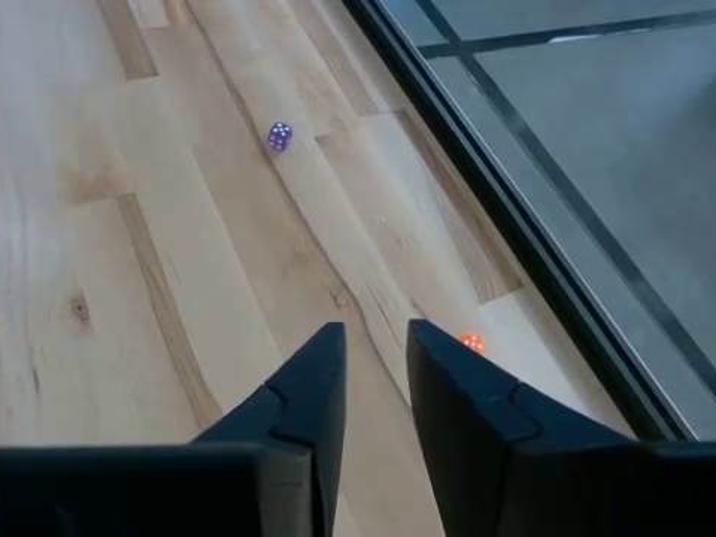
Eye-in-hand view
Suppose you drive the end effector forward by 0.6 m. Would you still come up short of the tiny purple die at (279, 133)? No
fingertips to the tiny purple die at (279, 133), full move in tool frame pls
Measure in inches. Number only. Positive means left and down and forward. 2.0, -1.0, 9.9
